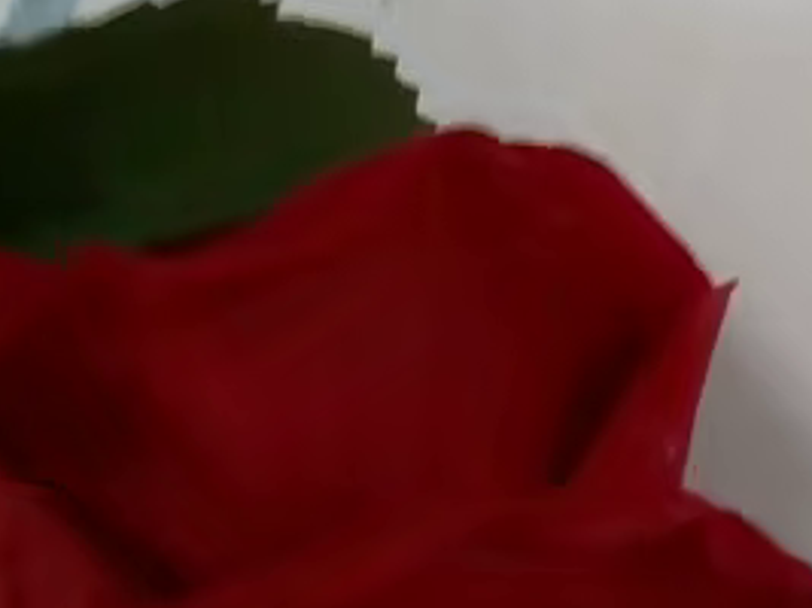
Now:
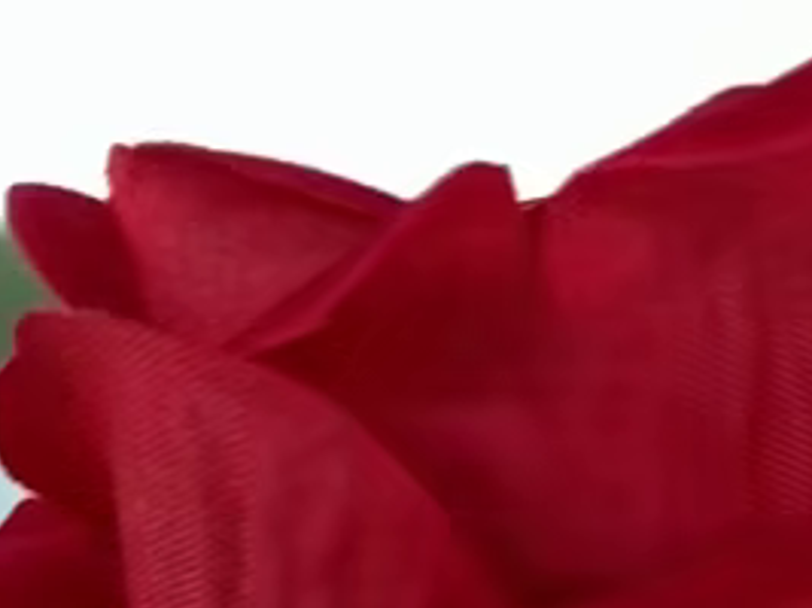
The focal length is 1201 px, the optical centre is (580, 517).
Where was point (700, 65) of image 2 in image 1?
out of view
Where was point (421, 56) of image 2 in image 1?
out of view
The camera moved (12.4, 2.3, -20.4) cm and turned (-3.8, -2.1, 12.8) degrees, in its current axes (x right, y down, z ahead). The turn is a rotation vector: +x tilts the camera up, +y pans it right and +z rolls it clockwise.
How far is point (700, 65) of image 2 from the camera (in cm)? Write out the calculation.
In image 1: out of view, so can't triangulate
Estimated depth ≈ 28.5 cm
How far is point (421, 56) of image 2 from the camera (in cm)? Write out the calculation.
In image 1: out of view, so can't triangulate
Estimated depth ≈ 29.5 cm
